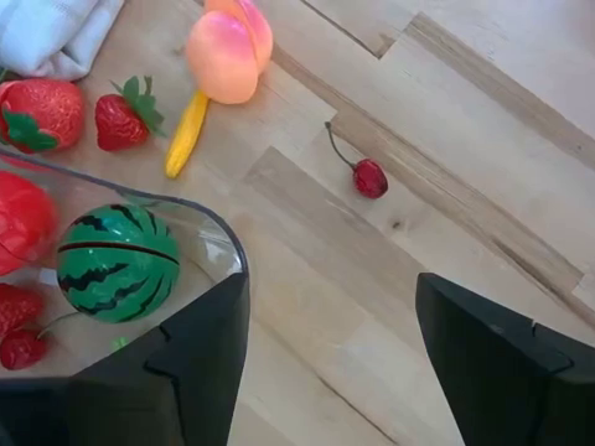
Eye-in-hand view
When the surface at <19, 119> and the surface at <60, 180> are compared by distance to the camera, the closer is the surface at <19, 119>.
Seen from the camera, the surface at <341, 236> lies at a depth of 25.2 cm.
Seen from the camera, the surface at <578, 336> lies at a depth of 24.1 cm.
